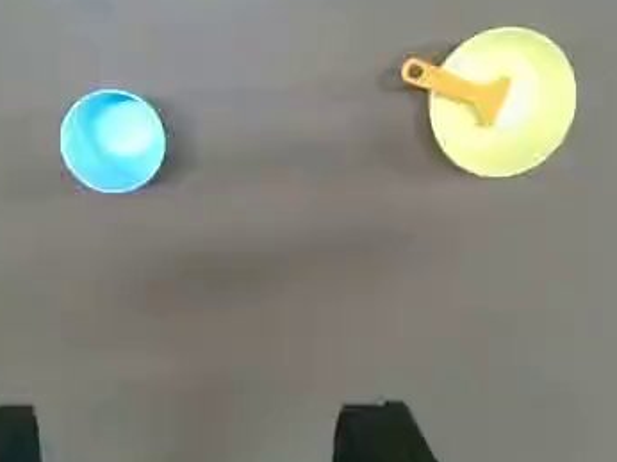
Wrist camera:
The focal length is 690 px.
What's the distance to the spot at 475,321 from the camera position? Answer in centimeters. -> 66.7 cm.
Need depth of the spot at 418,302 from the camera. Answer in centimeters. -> 65.3 cm.
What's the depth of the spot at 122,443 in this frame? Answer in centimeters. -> 65.6 cm.
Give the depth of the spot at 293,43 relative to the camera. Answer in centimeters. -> 56.9 cm.
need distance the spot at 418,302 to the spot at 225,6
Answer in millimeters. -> 316 mm.
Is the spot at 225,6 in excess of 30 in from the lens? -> No.
